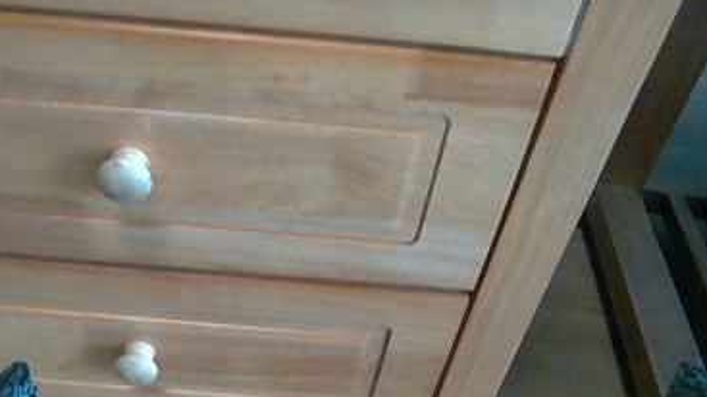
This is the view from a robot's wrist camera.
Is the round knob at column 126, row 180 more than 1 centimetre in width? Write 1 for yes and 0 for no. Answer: 1
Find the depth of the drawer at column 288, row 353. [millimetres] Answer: Approx. 465 millimetres.
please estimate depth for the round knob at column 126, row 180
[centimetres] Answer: Approx. 34.7 centimetres.
